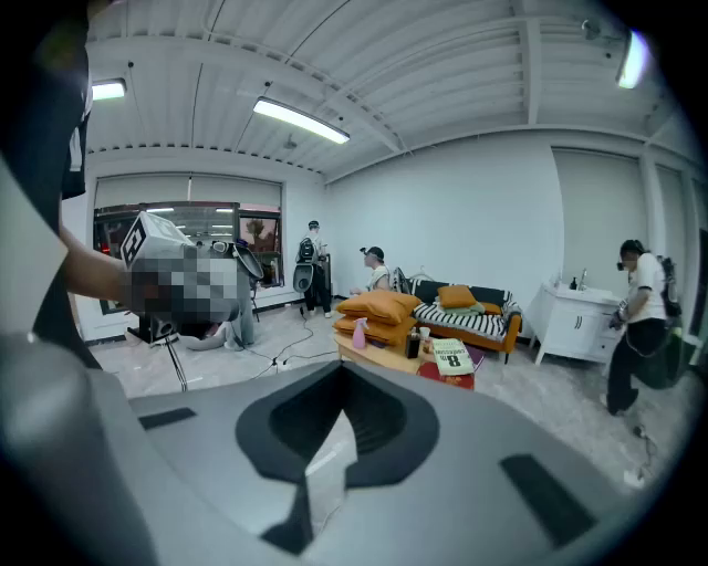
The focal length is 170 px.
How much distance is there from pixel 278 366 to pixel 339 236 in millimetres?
2904

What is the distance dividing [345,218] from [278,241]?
1.525 meters

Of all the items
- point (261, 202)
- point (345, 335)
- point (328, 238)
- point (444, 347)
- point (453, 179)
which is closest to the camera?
point (444, 347)

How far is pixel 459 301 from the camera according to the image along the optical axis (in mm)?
1605

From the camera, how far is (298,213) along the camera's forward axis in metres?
3.273

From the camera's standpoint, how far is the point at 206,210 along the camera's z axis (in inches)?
90.31

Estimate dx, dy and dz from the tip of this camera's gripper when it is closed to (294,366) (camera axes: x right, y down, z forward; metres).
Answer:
(-0.479, 0.740, 1.368)

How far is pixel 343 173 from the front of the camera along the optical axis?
3166 millimetres

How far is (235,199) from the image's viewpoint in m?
2.586

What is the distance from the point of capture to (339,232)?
362.1 cm

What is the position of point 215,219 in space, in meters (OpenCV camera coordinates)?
(-2.328, -1.153, 2.436)

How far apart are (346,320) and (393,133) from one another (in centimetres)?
275.5

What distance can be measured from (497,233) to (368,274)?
2175 millimetres

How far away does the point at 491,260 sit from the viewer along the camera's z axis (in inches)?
67.74

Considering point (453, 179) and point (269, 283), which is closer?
point (453, 179)

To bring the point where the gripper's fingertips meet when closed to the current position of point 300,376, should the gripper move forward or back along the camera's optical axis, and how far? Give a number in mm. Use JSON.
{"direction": "back", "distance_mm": 21}

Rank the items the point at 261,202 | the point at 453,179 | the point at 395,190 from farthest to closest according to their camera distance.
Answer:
the point at 261,202
the point at 395,190
the point at 453,179

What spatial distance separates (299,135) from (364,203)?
65.68 inches

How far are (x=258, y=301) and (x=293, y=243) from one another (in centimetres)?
134.6

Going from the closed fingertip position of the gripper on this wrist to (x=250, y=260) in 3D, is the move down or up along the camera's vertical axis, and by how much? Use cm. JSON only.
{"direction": "up", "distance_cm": 32.2}

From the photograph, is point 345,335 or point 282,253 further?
point 282,253

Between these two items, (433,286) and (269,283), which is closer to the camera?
(433,286)

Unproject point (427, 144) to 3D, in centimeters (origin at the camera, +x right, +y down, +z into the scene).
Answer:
(120.5, -205.7, 189.2)

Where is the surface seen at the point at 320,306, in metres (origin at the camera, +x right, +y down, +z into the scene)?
(-0.499, 0.451, 3.241)

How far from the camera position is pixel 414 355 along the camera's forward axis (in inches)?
35.30

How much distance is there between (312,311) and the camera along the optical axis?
2879 mm

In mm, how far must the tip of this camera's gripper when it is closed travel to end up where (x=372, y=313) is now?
987
